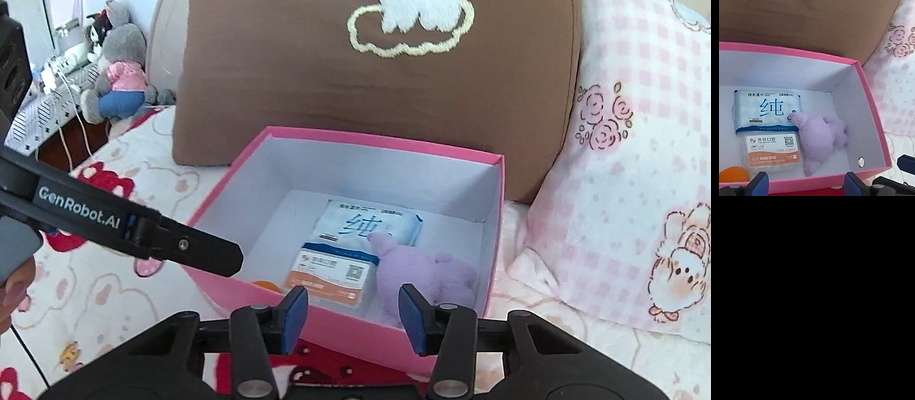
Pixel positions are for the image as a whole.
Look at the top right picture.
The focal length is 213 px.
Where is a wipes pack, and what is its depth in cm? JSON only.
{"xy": [768, 111], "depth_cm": 35.5}
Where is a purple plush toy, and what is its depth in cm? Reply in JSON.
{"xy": [822, 136], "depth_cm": 34.8}
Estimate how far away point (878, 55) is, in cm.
42.4
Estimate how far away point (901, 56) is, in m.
0.40
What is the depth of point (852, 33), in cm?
36.0
